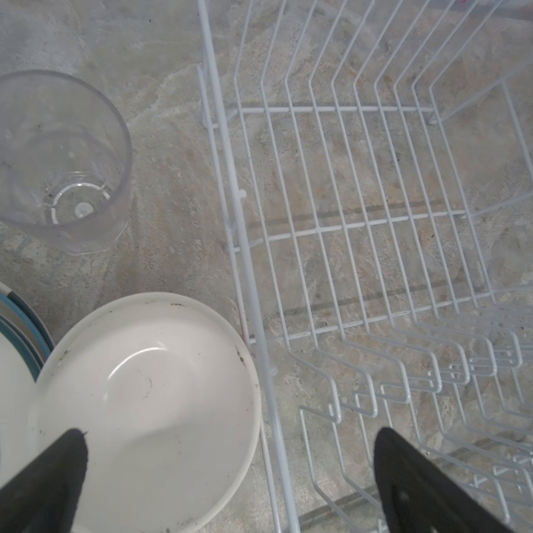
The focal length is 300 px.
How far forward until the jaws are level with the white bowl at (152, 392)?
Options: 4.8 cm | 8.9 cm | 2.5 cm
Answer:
8.9 cm
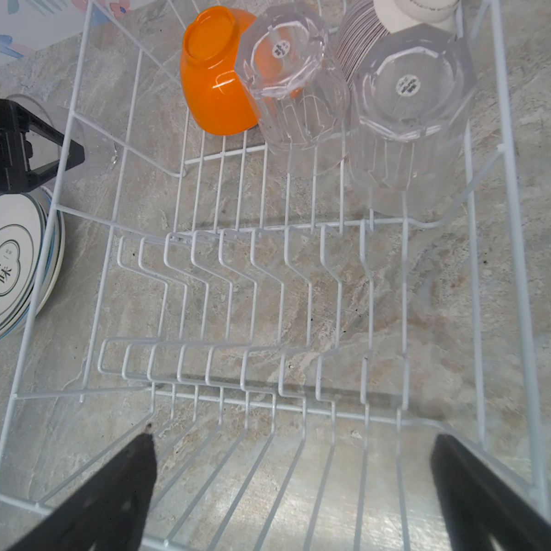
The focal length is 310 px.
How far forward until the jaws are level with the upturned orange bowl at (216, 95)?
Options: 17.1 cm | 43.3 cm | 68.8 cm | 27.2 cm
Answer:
27.2 cm
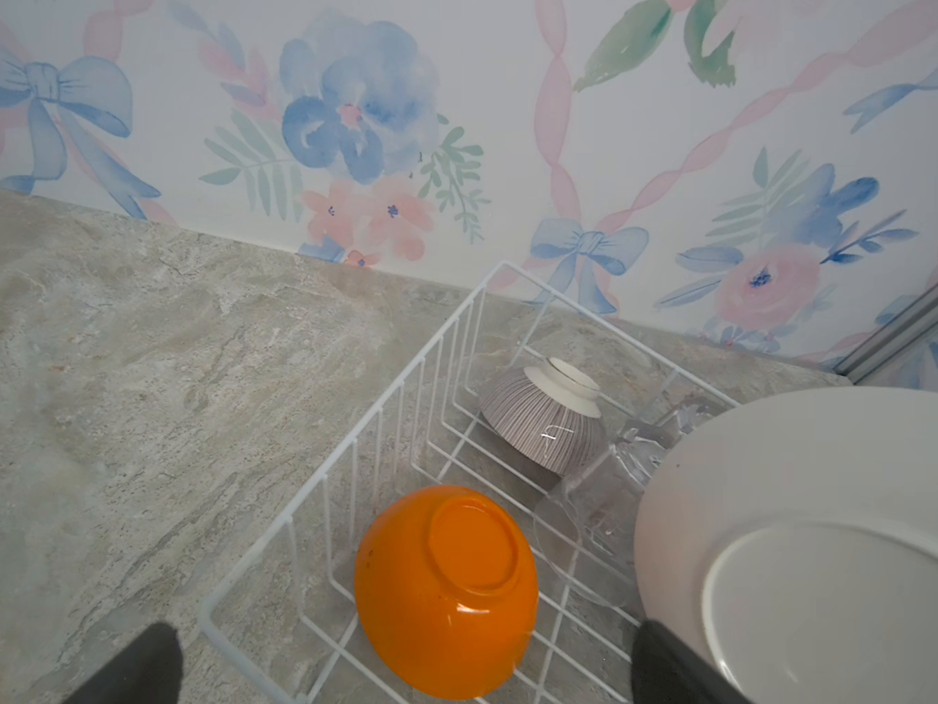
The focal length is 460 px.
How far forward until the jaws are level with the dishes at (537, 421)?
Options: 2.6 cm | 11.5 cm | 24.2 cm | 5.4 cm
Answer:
24.2 cm
